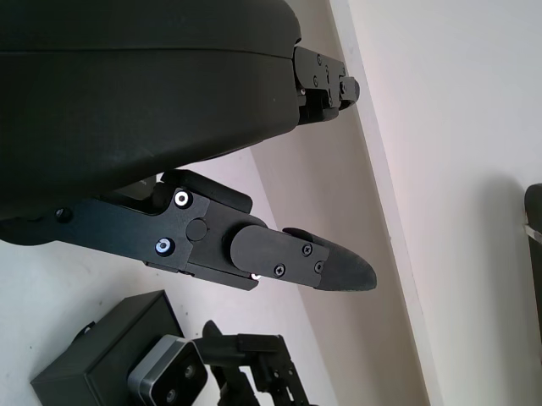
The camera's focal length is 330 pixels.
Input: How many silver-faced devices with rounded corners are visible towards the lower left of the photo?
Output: One device.
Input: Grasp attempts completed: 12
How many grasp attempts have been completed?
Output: 12 grasp attempts.
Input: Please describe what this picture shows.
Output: The picture shows a close view of black mechanical robot fingers, with further black equipment nearby, against pale, plain surfaces.
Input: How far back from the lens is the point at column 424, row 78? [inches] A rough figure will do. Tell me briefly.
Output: Measured from the camera, the point at column 424, row 78 is 26 inches away.
